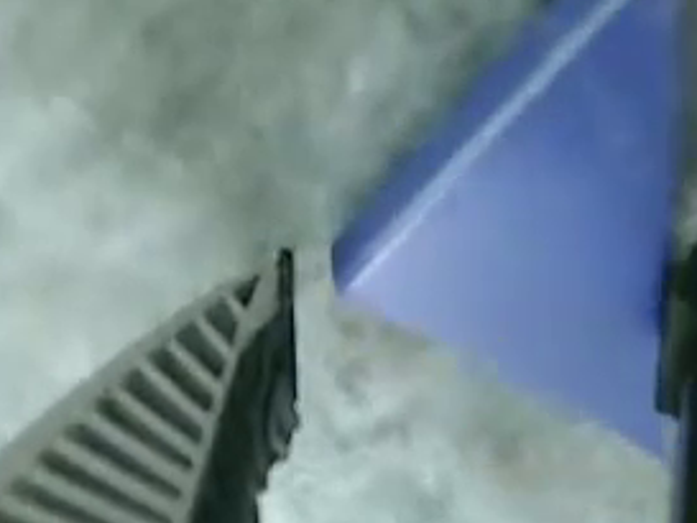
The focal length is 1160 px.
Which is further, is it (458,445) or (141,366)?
(458,445)

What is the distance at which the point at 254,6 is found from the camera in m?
0.104

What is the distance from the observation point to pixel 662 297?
0.392 ft

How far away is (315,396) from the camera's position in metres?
0.139

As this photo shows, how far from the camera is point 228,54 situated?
10.8 centimetres

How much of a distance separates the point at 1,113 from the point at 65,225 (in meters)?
0.015

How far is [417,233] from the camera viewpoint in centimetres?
11.3

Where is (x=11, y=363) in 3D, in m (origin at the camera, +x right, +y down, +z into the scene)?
(-0.038, 0.011, 0.134)

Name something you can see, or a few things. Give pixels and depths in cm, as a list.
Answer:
- blue triangle (529,202): 11.2 cm

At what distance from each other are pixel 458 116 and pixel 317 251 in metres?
0.023

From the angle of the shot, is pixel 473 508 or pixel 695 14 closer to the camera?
pixel 695 14

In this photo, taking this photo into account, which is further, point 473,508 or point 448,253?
point 473,508

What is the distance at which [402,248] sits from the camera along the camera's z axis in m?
0.114

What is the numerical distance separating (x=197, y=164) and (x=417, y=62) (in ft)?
0.081

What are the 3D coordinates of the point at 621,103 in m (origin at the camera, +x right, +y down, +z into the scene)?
(0.025, -0.015, 0.106)

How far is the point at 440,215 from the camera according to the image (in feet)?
0.368

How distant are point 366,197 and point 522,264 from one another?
18mm

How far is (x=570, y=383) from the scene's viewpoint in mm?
125
